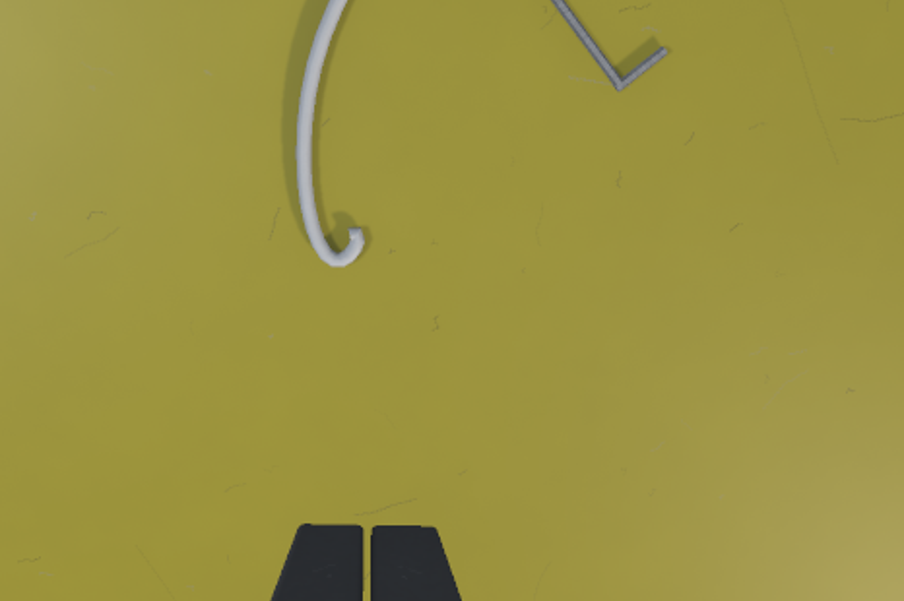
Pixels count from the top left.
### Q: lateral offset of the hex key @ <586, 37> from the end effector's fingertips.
right 8.0 cm

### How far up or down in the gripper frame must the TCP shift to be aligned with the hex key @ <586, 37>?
up 3.7 cm

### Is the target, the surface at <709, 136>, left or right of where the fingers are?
right

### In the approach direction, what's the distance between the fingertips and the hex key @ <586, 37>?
27.5 cm

